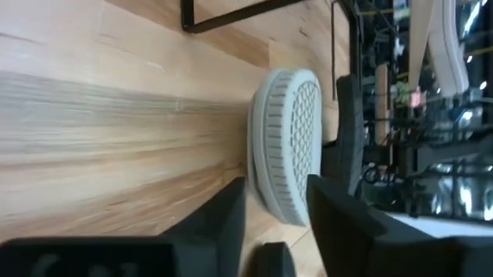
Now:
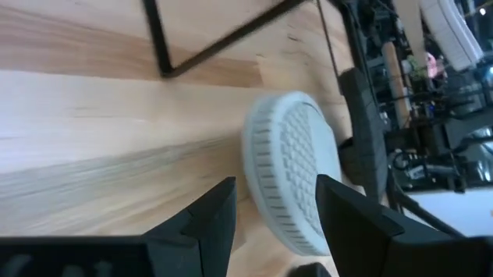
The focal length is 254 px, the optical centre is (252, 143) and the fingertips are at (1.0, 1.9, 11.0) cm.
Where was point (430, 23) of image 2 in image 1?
[432, 46]
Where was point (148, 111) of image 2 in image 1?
[164, 59]
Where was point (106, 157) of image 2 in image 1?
[120, 89]
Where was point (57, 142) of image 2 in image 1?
[78, 60]
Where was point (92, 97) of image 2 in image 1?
[117, 28]
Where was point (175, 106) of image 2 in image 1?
[189, 62]
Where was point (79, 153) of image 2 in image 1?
[95, 77]
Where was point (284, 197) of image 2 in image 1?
[285, 169]
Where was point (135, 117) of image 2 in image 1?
[151, 60]
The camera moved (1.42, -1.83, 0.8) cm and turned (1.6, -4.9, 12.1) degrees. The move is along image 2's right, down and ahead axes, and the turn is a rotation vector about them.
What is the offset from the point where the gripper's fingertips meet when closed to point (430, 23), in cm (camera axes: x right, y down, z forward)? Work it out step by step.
Match in image 1: (432, 46)
Lens distortion: small, but the parallax is too slight for a reliable depth
Estimated depth: about 24.8 cm
Right of the camera: about 17.7 cm
Down from the camera: about -11.8 cm
From the fingertips = (right, down, depth) - fingertips = (17.7, -11.8, 24.8) - (1.0, 1.9, 11.0) = (16.7, -13.7, 13.8) cm
If I closed now, would that point be between the fingertips? no
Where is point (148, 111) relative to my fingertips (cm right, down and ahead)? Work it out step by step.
Match in image 1: (164, 59)
Lens distortion: small
Without the rotation = (164, 59) rotated by (-1.6, 4.9, -12.1) degrees = (174, 86)
Parallax in x = 174 - 148 = 26 px
Pixels from centre = 174 - 252 = -78 px
Depth = (focal length * move right - pixels from centre * move ahead) / parallax = (254 * 1.42 - (-78) * 0.8) / 26 = (360.68 - (-62.4)) / 26 = 423.08 / 26 = 16.3 cm
Right of the camera = (x - centre x) * depth / focal length = (148 - 252) * 16.3 / 254 = -6.7 cm
Down from the camera = (y - centre y) * depth / focal length = (111 - 143) * 16.3 / 254 = -2.1 cm
From the fingertips = (right, down, depth) - fingertips = (-6.7, -2.1, 16.3) - (1.0, 1.9, 11.0) = (-7.7, -4.0, 5.3) cm
If I closed now, would that point be between the fingertips? no
